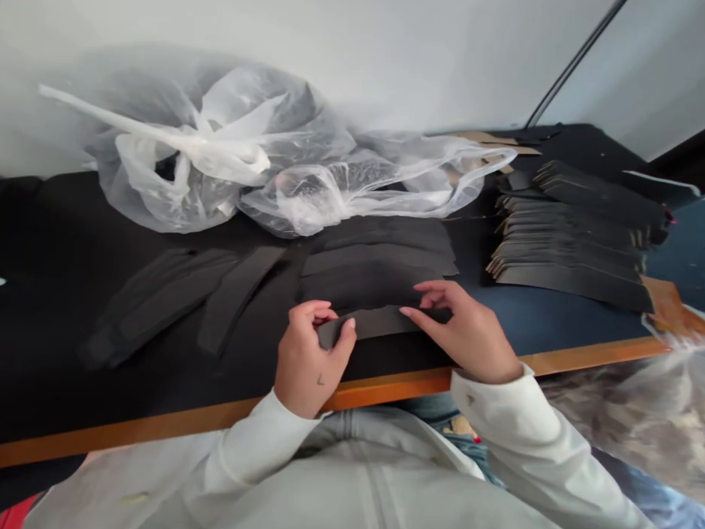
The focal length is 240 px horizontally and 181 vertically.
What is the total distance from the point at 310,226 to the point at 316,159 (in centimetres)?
15.1

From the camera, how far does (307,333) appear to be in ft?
0.75

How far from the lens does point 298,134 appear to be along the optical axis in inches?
12.46

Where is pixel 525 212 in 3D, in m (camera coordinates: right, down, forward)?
(0.273, -0.109, 0.397)

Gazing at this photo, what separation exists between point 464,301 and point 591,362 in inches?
9.25

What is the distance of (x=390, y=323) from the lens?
0.29m

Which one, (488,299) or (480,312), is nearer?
(480,312)

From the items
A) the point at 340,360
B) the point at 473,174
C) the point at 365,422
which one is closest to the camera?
the point at 340,360

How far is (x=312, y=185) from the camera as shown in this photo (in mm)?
286

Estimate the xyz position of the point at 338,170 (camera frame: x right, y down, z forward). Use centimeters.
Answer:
(-1.8, -15.7, 29.9)

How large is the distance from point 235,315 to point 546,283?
1.412 feet

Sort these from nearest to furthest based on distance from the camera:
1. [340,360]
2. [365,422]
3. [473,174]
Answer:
[340,360], [365,422], [473,174]

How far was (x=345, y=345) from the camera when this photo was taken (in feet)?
0.82

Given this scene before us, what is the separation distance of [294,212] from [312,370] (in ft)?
0.77

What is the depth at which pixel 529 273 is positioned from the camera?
0.35 meters

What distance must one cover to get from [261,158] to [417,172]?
19.9cm

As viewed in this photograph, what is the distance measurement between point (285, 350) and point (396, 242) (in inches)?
9.32

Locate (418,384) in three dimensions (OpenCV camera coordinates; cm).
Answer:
(7.5, 18.3, 28.4)

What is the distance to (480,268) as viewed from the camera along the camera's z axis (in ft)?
1.22

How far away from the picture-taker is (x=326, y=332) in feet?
0.83

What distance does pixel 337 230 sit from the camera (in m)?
0.37

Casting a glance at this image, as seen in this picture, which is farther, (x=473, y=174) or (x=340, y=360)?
(x=473, y=174)

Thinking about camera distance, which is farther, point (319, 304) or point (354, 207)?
point (354, 207)
